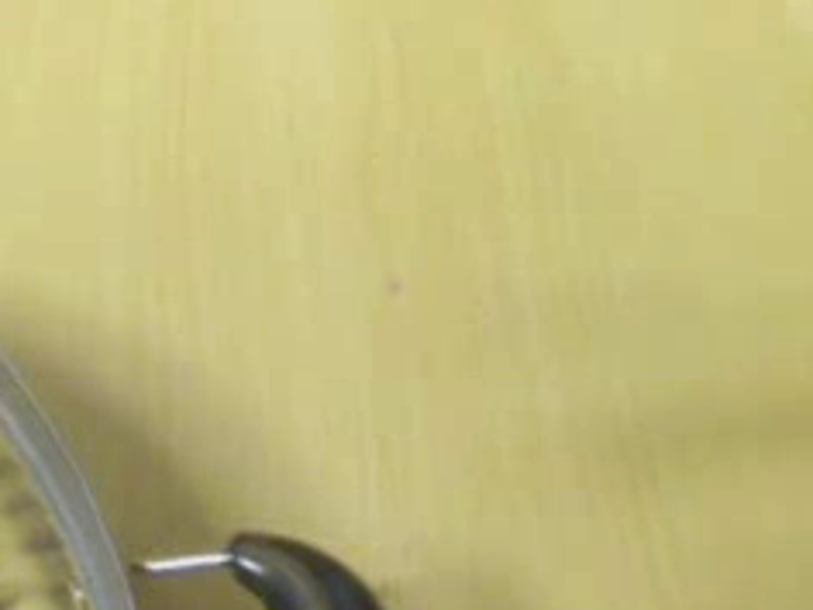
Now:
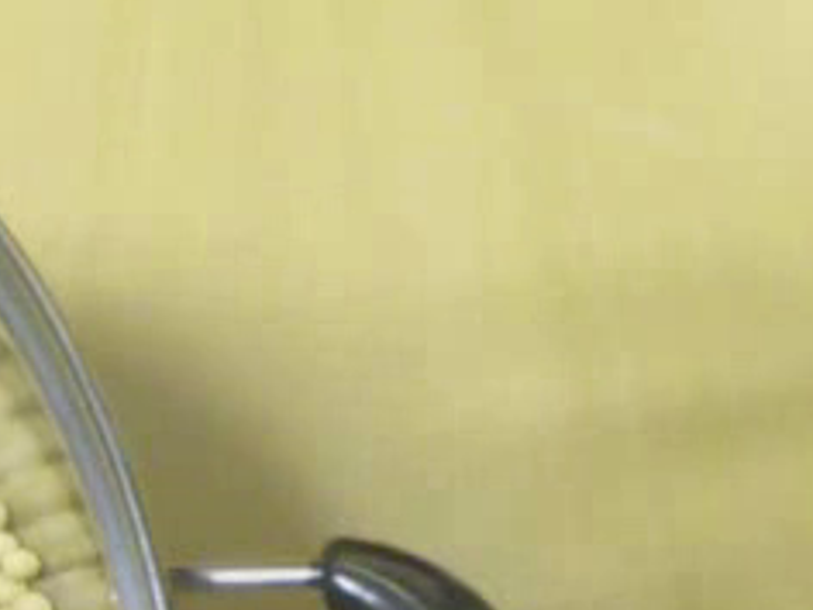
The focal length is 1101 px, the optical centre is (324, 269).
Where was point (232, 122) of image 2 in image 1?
out of view
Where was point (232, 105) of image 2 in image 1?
out of view
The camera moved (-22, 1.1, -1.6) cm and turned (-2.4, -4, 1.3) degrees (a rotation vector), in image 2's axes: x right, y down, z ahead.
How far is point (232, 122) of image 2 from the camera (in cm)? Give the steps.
Same point in image 1: out of view, so can't triangulate
Estimated depth ≈ 35.8 cm
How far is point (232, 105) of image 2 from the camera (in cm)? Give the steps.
Same point in image 1: out of view, so can't triangulate
Estimated depth ≈ 36.2 cm
